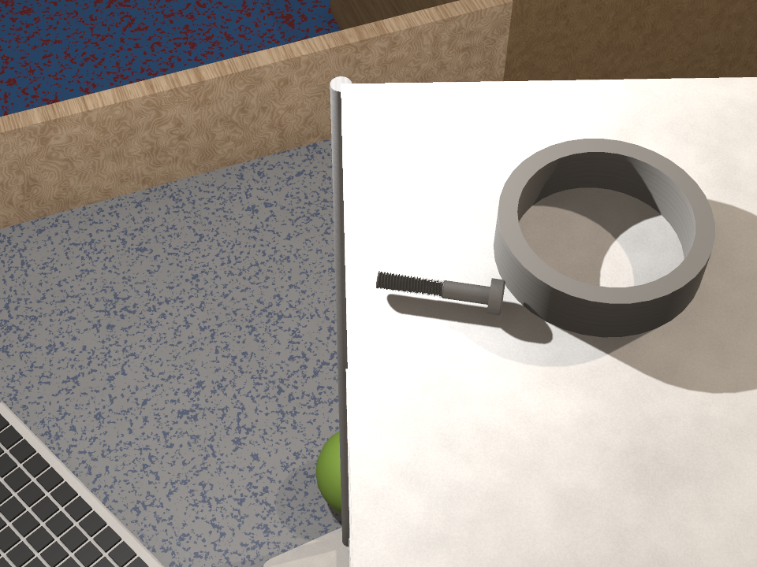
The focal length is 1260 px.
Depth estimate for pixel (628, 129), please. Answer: 23.8 inches.
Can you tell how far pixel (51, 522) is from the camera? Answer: 40.1 inches.
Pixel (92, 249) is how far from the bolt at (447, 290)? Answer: 29.3 inches.
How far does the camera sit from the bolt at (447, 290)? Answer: 21.0 inches.
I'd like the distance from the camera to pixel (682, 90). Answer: 24.5 inches.
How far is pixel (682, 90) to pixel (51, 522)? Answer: 25.3 inches.
